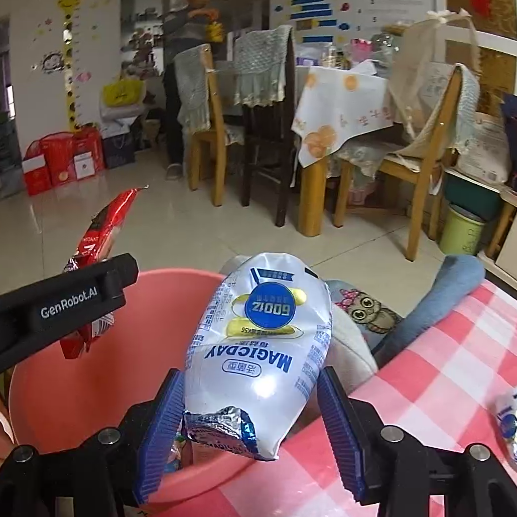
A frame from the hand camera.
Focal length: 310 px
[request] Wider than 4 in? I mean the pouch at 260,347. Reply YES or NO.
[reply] NO.
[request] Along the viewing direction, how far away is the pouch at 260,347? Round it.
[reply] 12 cm.
